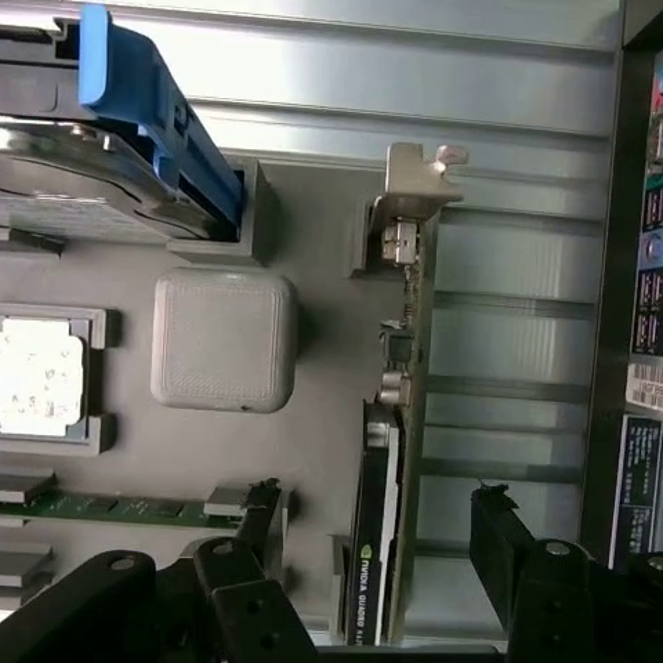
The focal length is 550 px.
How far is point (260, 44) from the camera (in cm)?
24.9
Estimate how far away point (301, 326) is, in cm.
24.9
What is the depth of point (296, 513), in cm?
25.3
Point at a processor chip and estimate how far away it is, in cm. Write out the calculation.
Location: (33, 359)
Edges: (32, 319), (32, 434)
Size in the image = 434 − 319 = 115 px
Actual size ≈ 4.9 cm
Distance = focal length × actual size ÷ size in the image = 550 × 4.9 ÷ 115 = 23.4 cm
